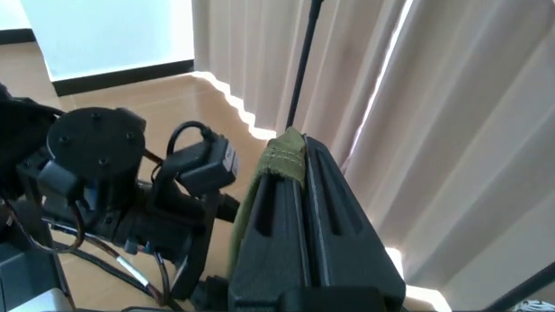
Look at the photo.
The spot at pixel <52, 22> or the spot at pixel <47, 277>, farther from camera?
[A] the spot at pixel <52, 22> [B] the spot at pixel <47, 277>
[A] the spot at pixel <52, 22>
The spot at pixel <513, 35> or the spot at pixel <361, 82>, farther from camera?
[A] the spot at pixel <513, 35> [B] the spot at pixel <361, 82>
[B] the spot at pixel <361, 82>
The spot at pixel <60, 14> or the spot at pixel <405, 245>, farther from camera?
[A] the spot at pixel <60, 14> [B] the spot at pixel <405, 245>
[A] the spot at pixel <60, 14>
